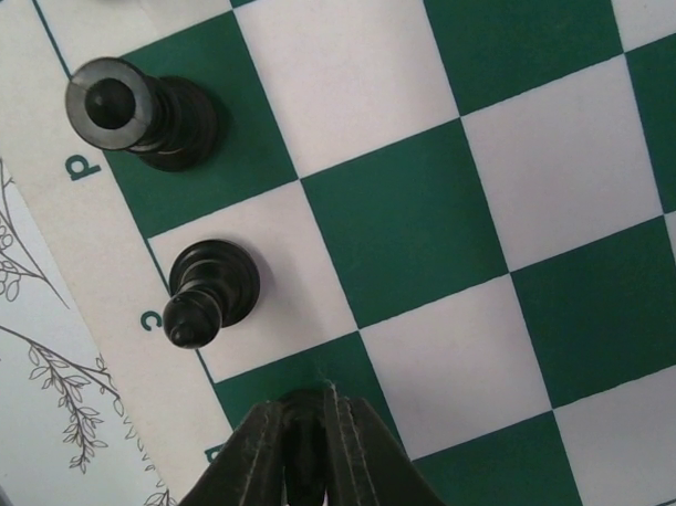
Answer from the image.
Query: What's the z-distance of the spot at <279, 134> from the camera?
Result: 10.1 cm.
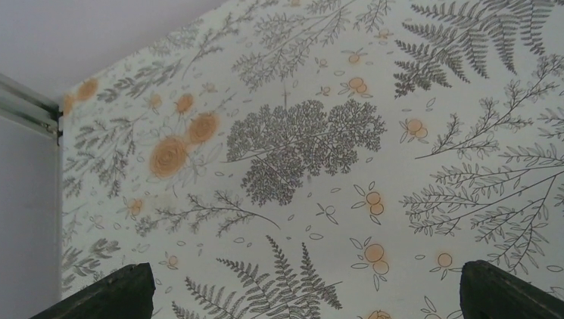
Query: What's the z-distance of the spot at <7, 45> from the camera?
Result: 34.8 cm.
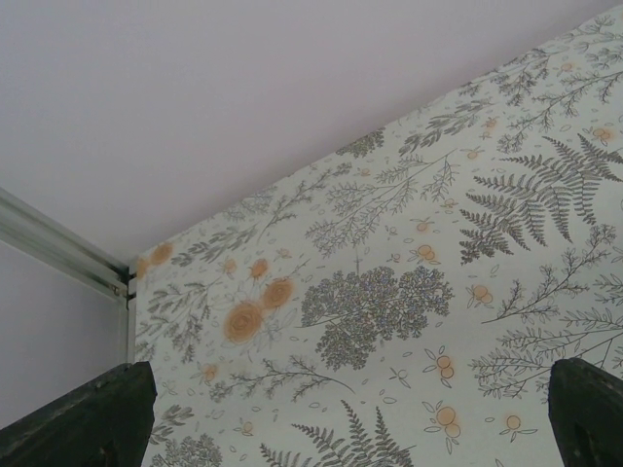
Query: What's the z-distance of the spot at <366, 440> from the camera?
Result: 29.4 cm.
